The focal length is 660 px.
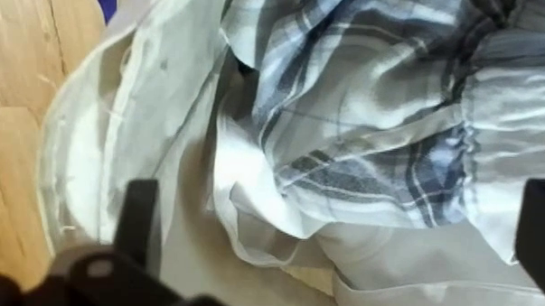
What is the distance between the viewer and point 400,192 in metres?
0.296

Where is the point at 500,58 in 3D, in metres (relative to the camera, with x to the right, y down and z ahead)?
(0.095, -0.040, 0.286)

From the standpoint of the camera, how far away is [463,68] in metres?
0.291

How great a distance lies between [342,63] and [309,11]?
0.029m

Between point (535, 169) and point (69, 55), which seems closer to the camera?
point (535, 169)

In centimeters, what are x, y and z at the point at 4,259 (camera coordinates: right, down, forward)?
(-59.9, 23.8, 144.0)

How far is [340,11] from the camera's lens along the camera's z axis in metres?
0.320

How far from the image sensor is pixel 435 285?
43.3cm

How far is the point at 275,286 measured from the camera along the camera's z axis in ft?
1.555

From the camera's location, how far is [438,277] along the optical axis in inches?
17.09

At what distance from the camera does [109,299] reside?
106mm

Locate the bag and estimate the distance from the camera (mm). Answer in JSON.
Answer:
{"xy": [171, 82], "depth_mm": 230}

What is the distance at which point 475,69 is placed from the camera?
0.288m

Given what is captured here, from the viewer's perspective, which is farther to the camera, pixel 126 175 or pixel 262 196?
pixel 262 196

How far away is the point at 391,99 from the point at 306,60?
49 mm

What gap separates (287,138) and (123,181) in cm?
12.4

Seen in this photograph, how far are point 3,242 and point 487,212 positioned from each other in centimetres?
132.7

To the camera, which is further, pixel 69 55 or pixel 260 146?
pixel 69 55
